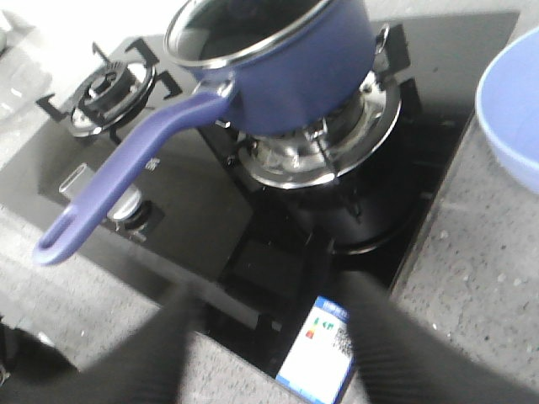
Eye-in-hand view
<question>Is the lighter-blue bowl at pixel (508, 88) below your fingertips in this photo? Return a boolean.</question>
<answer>false</answer>
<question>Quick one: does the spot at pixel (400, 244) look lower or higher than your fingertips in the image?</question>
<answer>higher</answer>
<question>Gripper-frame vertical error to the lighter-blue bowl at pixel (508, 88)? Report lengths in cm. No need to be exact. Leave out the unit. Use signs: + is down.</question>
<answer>-4</answer>
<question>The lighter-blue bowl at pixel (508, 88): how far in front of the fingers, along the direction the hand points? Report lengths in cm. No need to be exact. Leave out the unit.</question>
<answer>21</answer>
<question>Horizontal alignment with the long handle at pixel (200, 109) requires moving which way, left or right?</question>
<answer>left</answer>
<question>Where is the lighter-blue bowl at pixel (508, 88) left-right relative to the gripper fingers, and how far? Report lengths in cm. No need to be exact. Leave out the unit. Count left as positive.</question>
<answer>-17</answer>
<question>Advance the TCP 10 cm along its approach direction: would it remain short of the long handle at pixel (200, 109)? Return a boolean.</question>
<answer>true</answer>
